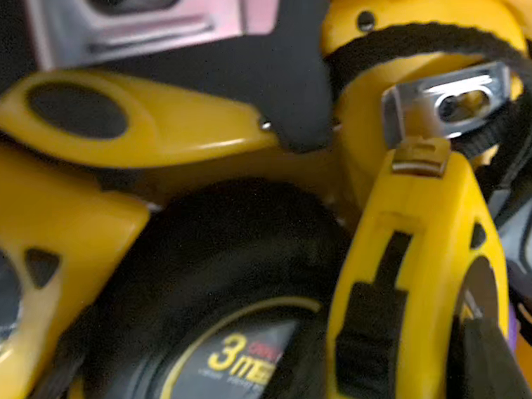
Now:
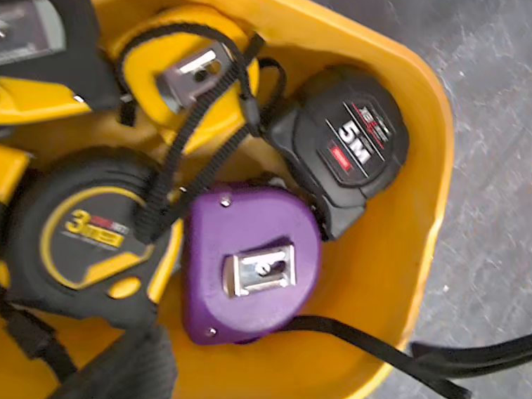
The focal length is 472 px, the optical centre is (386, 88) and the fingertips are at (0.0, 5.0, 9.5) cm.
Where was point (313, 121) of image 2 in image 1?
out of view
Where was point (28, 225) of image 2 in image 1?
[143, 357]
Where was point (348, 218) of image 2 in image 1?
out of view
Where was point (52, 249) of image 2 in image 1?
[176, 396]
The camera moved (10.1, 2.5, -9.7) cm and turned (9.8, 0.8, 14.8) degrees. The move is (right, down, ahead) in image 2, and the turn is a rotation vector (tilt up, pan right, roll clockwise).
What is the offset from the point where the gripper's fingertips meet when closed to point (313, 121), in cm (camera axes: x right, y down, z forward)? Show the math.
Same point in image 1: out of view, so can't triangulate
Depth by eye: about 23.4 cm
Right of the camera = (x - centre x) * depth / focal length = (313 - 386) * 23.4 / 472 = -3.6 cm
Down from the camera = (y - centre y) * depth / focal length = (121 - 88) * 23.4 / 472 = 1.6 cm
Offset = (right, down, depth) - fingertips = (-3.6, 1.6, 23.4) - (0.0, 5.0, 9.5) = (-3.6, -3.4, 13.9) cm
Between the fingers? no
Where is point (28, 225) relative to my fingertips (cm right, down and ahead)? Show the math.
Same point in image 1: (143, 357)
Lens distortion: small
Without the rotation = (143, 357) rotated by (-9.8, -0.8, -14.8) degrees = (200, 544)
Disparity in y = 544 - 225 = 319 px
Pixels from centre = 544 - 88 = 456 px
Depth = (focal length * move down - pixels from centre * move ahead) / disparity = (472 * 2.5 - 456 * (-9.7)) / 319 = (1180 - (-4423.2)) / 319 = 5603.2 / 319 = 17.6 cm
Right of the camera: about -13.4 cm
Down from the camera: about 4.8 cm
Offset = (right, down, depth) - fingertips = (-13.4, 4.8, 17.6) - (0.0, 5.0, 9.5) = (-13.4, -0.2, 8.1) cm
Between the fingers? no
